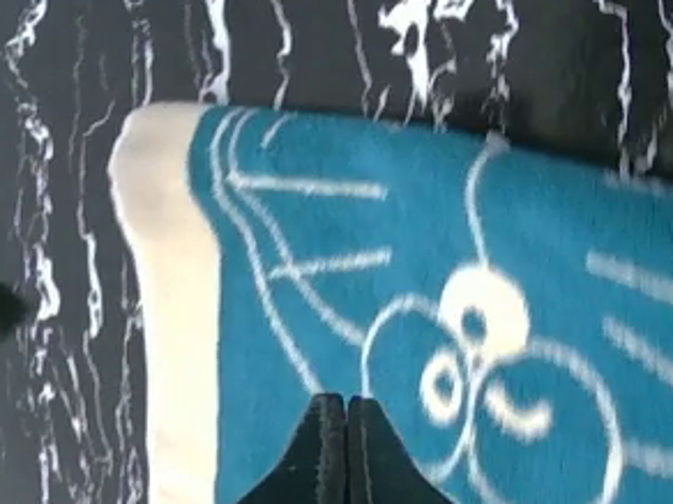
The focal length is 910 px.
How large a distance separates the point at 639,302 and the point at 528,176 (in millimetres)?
43

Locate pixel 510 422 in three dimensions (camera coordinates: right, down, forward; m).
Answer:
(0.048, 0.047, 0.245)

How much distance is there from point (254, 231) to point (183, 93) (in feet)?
0.26

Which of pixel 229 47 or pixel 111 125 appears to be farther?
pixel 111 125

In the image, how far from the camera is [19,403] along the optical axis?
1.751ft

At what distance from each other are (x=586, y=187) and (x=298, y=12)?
0.13m

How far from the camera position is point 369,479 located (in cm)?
10.2

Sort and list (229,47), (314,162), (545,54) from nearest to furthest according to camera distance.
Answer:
1. (545,54)
2. (314,162)
3. (229,47)

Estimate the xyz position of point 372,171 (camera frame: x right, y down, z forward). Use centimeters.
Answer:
(1.1, -2.4, 27.1)

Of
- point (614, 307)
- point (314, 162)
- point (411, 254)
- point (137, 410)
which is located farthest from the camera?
point (137, 410)

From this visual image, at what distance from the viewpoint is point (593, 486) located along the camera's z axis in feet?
0.75

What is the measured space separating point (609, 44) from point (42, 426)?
404 mm

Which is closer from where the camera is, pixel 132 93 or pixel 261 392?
pixel 261 392

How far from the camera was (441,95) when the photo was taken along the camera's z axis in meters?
0.26

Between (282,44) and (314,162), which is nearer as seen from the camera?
(314,162)

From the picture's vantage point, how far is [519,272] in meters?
0.23

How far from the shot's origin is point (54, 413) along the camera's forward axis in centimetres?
49.8

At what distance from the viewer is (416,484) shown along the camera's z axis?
0.339 ft

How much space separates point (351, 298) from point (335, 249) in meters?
0.02

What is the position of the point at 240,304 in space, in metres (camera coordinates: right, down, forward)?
(-0.035, 0.020, 0.333)

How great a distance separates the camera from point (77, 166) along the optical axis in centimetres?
44.0

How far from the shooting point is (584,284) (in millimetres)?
221

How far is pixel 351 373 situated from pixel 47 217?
0.801ft
